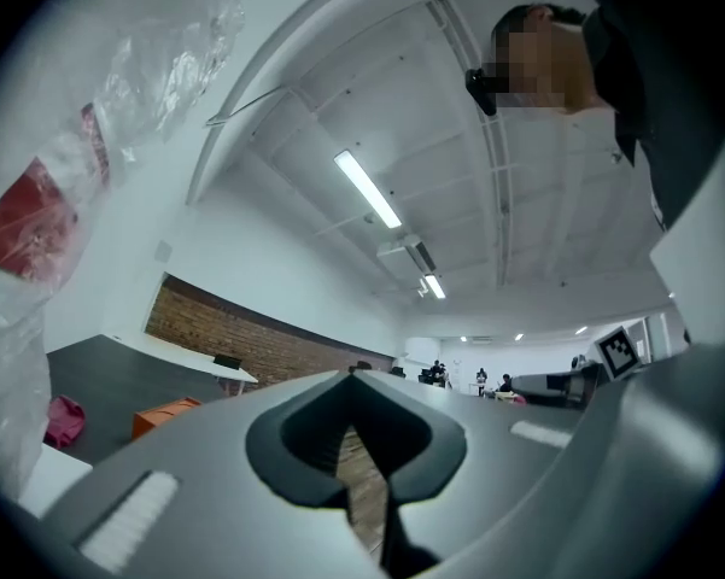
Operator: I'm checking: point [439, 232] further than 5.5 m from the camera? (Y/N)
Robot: N
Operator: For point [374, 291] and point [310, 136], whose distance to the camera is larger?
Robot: point [374, 291]
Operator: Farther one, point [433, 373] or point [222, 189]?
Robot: point [433, 373]
